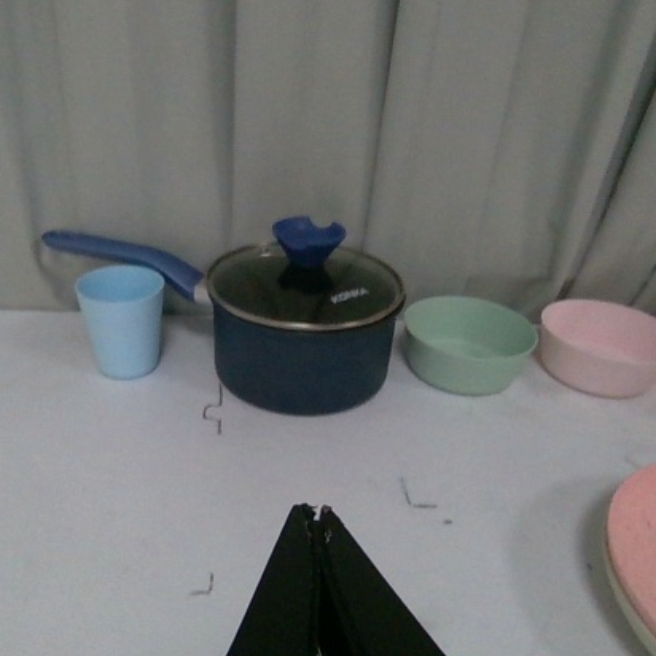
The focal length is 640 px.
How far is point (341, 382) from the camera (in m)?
0.522
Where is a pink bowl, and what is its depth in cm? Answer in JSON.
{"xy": [609, 343], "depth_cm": 62.2}
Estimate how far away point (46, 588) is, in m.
0.390
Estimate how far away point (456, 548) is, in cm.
42.3
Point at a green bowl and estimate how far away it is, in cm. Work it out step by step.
Location: (470, 363)
Opposite edges: (406, 345), (535, 345)
Apparent size = 535 - 406 = 129 px
Actual size ~ 11.4 cm
Distance = focal length * actual size / apparent size = 640 * 11.4 / 129 = 56.6 cm
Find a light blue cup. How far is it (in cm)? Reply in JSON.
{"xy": [131, 308], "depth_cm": 52.9}
